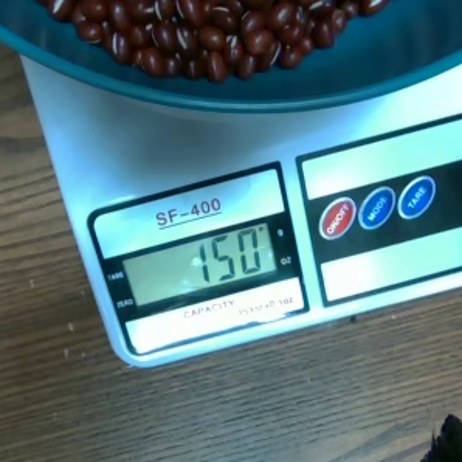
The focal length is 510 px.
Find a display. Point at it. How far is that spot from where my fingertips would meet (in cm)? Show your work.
Where the fingertips would meet: at (192, 457), depth ~ 9.5 cm
Display: at (214, 261), depth ~ 18.0 cm
Ahead = object depth - fingertip depth = 18.0 - 9.5 = 8.5 cm
Right of the fingertips ~ 0.7 cm
Down from the fingertips ~ -4.0 cm
Distance = sqrt(ahead**2 + right**2 + down**2) = sqrt(8.5**2 + 0.7**2 + (-4.0)**2) = 9.4 cm
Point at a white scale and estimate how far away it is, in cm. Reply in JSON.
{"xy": [265, 224], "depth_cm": 17.6}
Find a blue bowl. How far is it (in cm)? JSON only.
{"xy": [414, 24], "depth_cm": 12.1}
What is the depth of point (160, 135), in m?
0.167
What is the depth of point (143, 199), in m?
0.171
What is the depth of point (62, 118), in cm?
16.5
